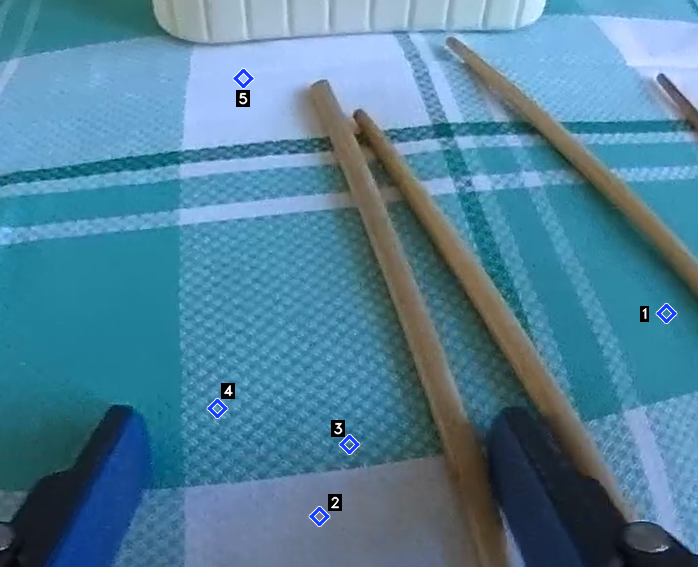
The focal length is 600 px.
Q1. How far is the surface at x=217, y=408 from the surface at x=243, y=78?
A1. Around 11.6cm.

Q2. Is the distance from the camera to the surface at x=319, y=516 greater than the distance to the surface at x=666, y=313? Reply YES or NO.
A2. NO

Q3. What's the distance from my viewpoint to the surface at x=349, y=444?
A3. Looks like 12.2cm.

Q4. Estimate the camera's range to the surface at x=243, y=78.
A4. Around 19.1cm.

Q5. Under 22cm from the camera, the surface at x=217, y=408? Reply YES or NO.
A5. YES

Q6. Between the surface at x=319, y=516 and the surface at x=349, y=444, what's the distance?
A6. Looks like 1.6cm.

